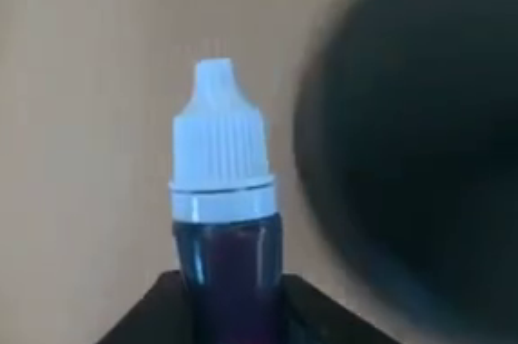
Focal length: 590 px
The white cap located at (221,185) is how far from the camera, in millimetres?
91 millimetres.

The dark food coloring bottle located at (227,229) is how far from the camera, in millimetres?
92 millimetres.

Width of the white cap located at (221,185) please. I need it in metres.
0.015 metres.

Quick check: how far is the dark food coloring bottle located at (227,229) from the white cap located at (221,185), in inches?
0.3 inches.

